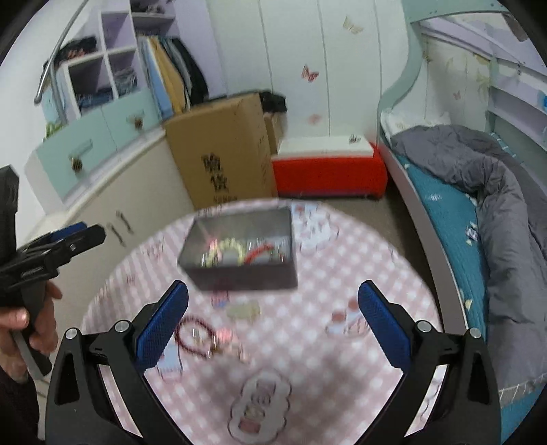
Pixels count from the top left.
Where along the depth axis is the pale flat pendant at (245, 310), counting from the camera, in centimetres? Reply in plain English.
Relative to the camera, the pale flat pendant at (245, 310) sits at a depth of 24.8cm.
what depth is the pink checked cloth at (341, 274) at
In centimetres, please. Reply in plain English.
From the lens, the pink checked cloth at (341, 274) is about 26.4cm away.
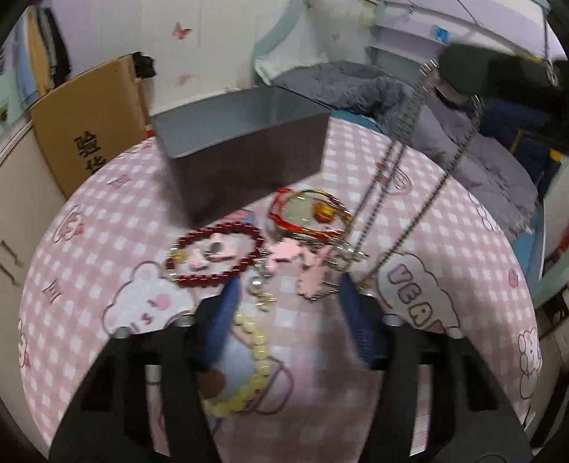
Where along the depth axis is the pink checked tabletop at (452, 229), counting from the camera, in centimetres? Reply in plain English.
Relative to the camera, the pink checked tabletop at (452, 229) sits at a depth of 18.5cm.
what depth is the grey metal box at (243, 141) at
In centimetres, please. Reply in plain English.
From the lens, the grey metal box at (243, 141) is about 14.0cm away.
